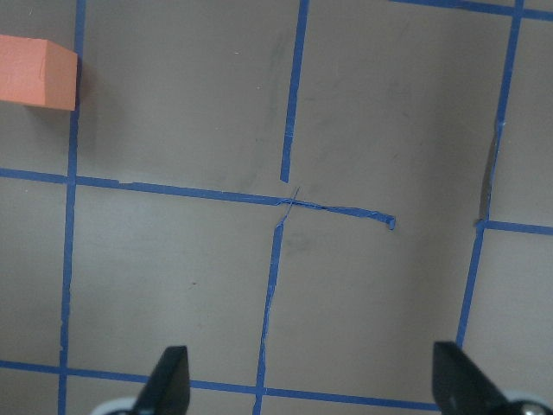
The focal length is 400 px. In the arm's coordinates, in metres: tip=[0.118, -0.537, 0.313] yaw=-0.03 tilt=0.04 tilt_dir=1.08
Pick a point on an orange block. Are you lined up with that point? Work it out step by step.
Orange block: pixel (37, 68)
Spot straight below the gripper: (286, 239)
Error right in the image ~ -0.242 m
Error up in the image ~ 0.184 m
Image right, in the arm's axes = (cos(yaw), sin(yaw)) = (cos(-0.03), sin(-0.03)) = (1.000, -0.030)
Image up, in the arm's axes = (-sin(yaw), cos(yaw)) = (0.030, 1.000)
Move = error right * image right + error up * image up = -0.242 * (1.000, -0.030) + 0.184 * (0.030, 1.000) = (-0.236, 0.191) m
Goal = tip + move = (0.118, -0.537) + (-0.236, 0.191) = (-0.118, -0.346) m
Distance to move = sqrt((-0.236)**2 + 0.191**2) = 0.304 m
Lined up (within 0.02 m)? 0.304 >= 0.02, so no
